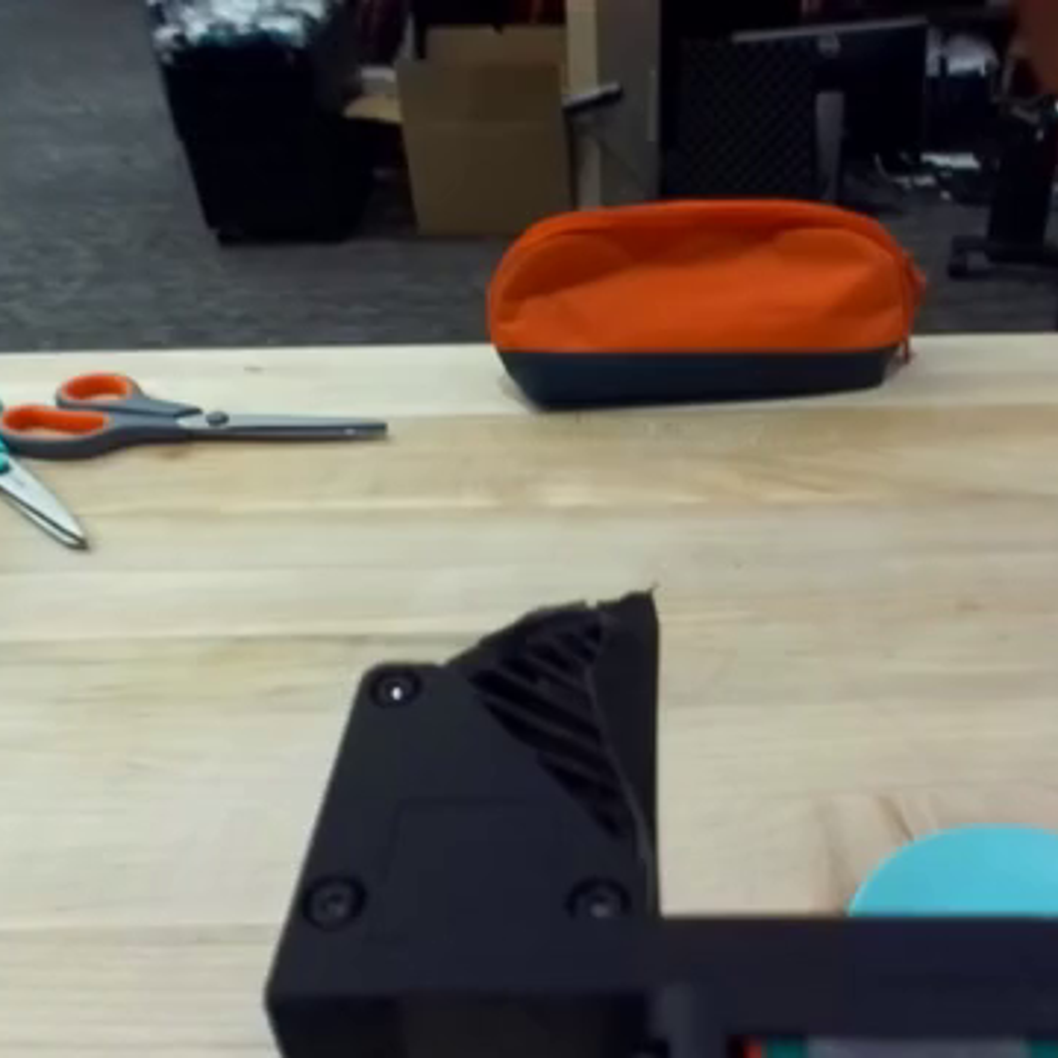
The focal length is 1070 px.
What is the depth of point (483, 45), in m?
3.07
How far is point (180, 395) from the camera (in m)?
0.62
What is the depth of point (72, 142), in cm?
404.6
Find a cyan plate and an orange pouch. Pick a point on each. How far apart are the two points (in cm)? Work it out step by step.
Cyan plate: pixel (1038, 874), depth ~ 33.7 cm
Orange pouch: pixel (706, 295), depth ~ 57.9 cm
Offset across the image ~ 25.6 cm
Depth offset = 57.9 - 33.7 = 24.2 cm
Total distance = sqrt(offset across the image**2 + depth offset**2) = sqrt(25.6**2 + 24.2**2) = 35.2 cm
